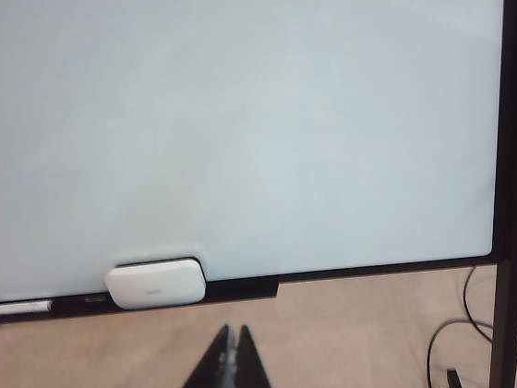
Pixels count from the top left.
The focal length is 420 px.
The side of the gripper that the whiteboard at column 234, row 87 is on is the left.
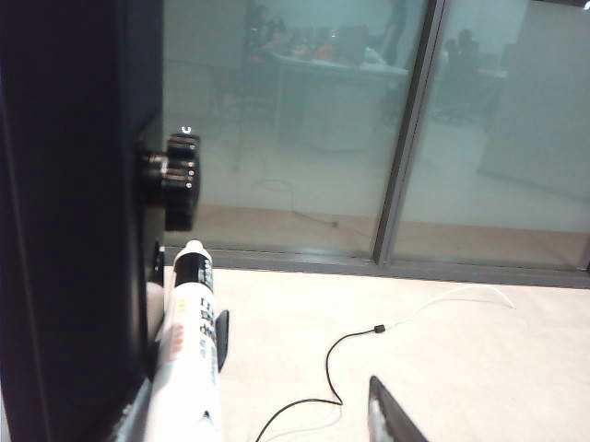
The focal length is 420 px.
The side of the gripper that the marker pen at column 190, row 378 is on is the left.
